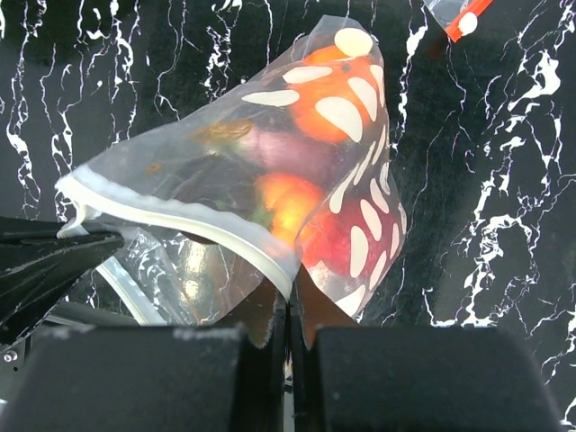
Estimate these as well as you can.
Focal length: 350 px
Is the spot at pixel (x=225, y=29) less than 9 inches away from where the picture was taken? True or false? False
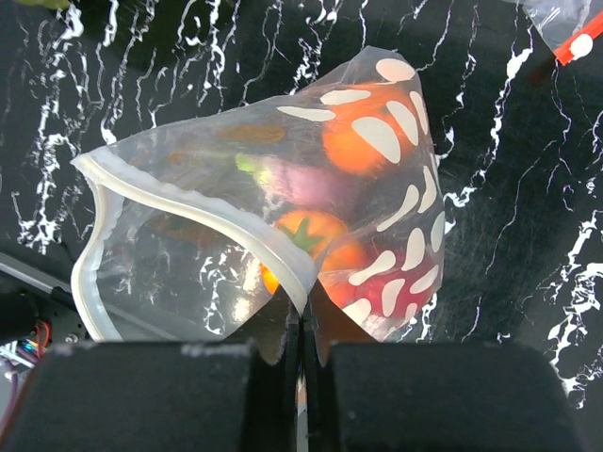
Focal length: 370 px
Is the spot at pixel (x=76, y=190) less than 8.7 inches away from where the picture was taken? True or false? False
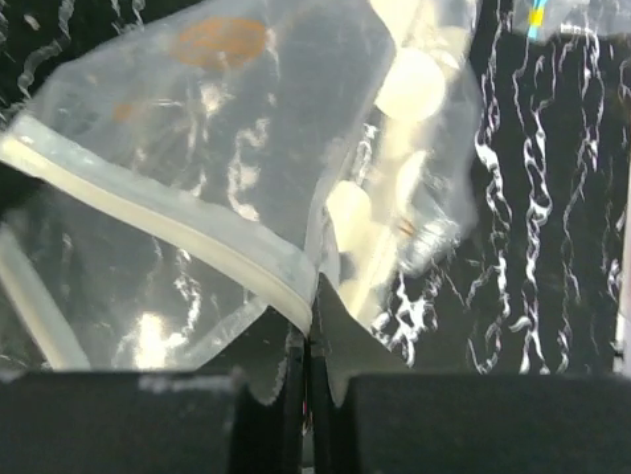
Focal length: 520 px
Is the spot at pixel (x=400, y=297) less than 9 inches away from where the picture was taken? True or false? False
